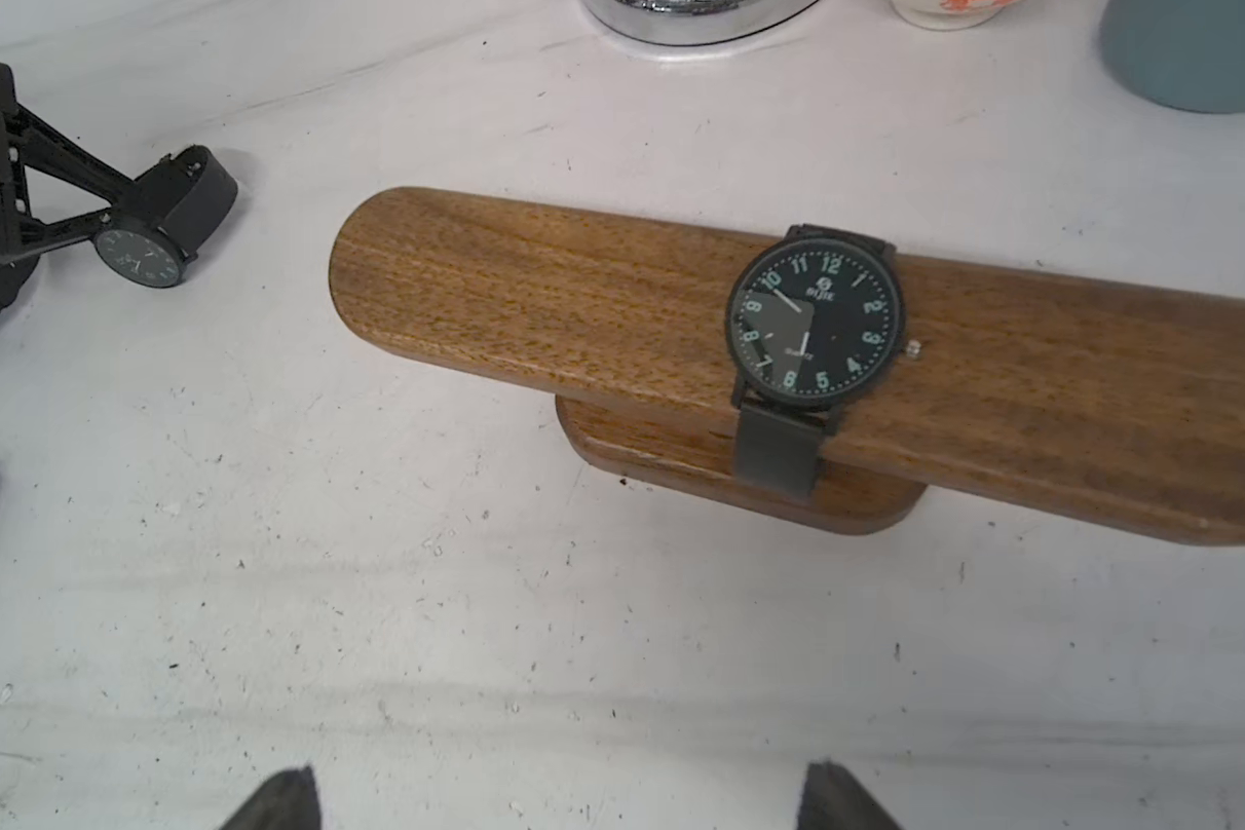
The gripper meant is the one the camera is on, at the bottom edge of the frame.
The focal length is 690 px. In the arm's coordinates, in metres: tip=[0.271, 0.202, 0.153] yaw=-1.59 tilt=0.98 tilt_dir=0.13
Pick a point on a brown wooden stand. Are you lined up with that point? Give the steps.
Brown wooden stand: at (1090, 400)
Where the gripper would land if lowered vertically: (653, 816)
Offset right in the picture ~ 0.108 m
Offset up in the picture ~ 0.074 m
Picture right, in the arm's axes = (cos(yaw), sin(yaw)) = (cos(-1.59), sin(-1.59)) = (-0.019, -1.000)
Picture up, in the arm's axes = (-sin(yaw), cos(yaw)) = (1.000, -0.019)
Move = offset right * picture right + offset up * picture up = 0.108 * (-0.019, -1.000) + 0.074 * (1.000, -0.019) = (0.072, -0.109) m
New position = tip + move = (0.271, 0.202) + (0.072, -0.109) = (0.343, 0.093) m
Length of the move = sqrt(0.072**2 + (-0.109)**2) = 0.131 m
Lined up (within 0.02 m)? 0.131 >= 0.02, so no
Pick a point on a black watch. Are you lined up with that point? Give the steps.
Black watch: at (815, 322)
Where the gripper would land if lowered vertically: (653, 816)
Offset right in the picture ~ 0.054 m
Offset up in the picture ~ 0.097 m
Picture right, in the arm's axes = (cos(yaw), sin(yaw)) = (cos(-1.59), sin(-1.59)) = (-0.019, -1.000)
Picture up, in the arm's axes = (-sin(yaw), cos(yaw)) = (1.000, -0.019)
Move = offset right * picture right + offset up * picture up = 0.054 * (-0.019, -1.000) + 0.097 * (1.000, -0.019) = (0.096, -0.056) m
New position = tip + move = (0.271, 0.202) + (0.096, -0.056) = (0.367, 0.146) m
Length of the move = sqrt(0.096**2 + (-0.056)**2) = 0.111 m
Lined up (within 0.02 m)? 0.111 >= 0.02, so no
